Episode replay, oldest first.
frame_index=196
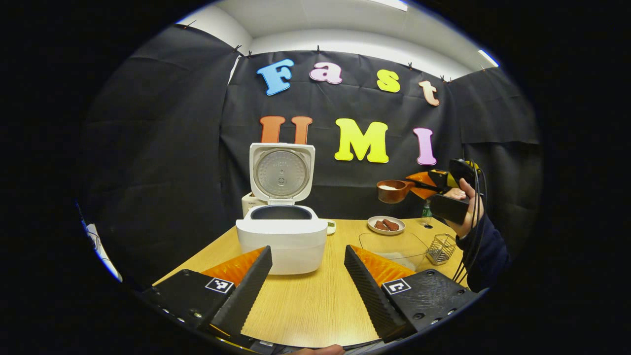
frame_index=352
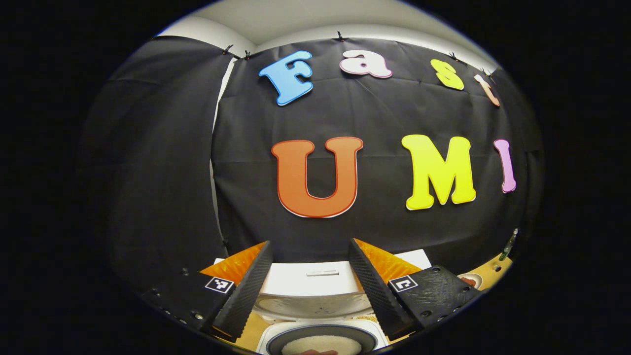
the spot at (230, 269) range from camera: 0.09 m.
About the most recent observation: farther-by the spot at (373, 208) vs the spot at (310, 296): 0.35 m.
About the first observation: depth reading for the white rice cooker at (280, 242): 0.30 m.
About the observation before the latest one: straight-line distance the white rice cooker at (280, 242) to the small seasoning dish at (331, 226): 0.42 m.
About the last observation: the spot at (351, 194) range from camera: 0.46 m.
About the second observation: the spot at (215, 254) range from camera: 0.45 m.
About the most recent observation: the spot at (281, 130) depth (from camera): 0.50 m.
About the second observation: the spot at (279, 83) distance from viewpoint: 0.50 m.
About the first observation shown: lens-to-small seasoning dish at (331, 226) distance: 0.68 m.
